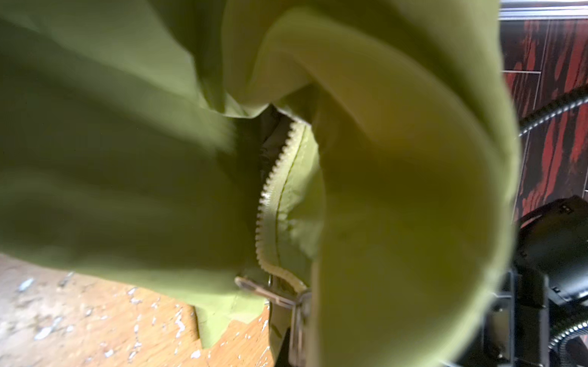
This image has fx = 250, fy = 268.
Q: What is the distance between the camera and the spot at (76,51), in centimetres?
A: 8.8 centimetres
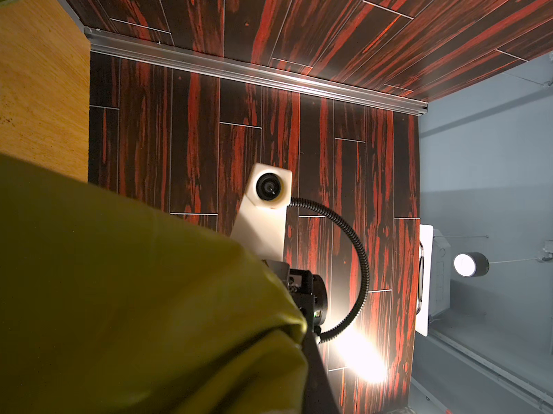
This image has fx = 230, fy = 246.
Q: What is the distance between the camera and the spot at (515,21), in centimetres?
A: 39.9 centimetres
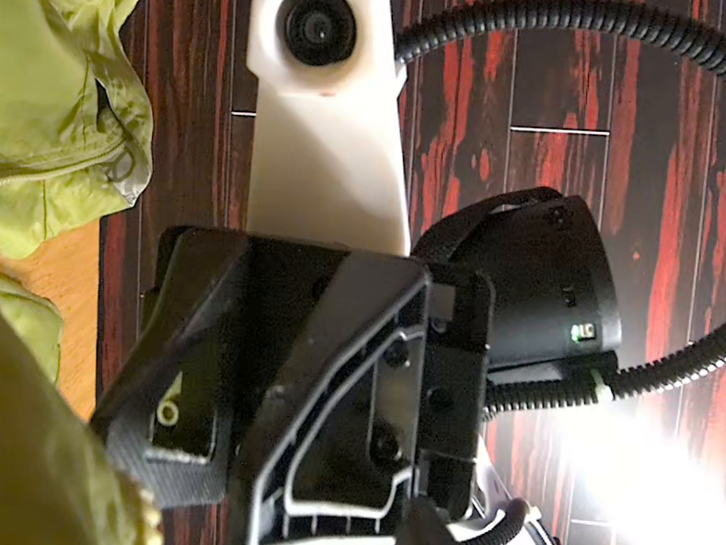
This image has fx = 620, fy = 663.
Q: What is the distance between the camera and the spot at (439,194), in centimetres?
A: 77.1 centimetres
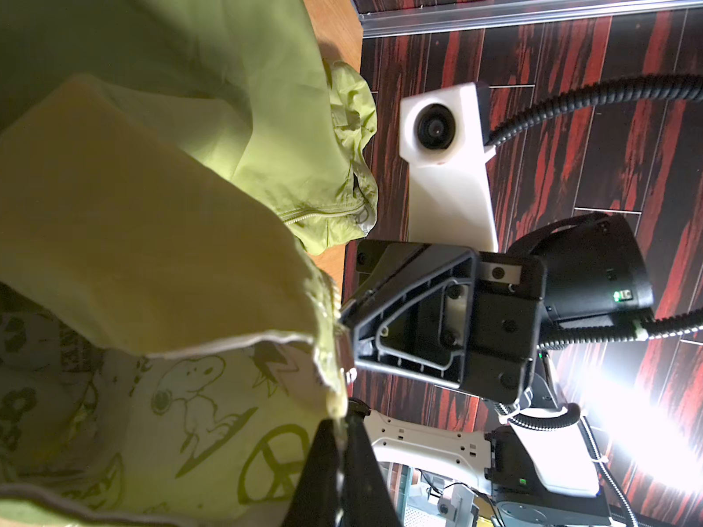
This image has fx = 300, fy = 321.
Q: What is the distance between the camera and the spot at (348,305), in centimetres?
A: 11.4 centimetres
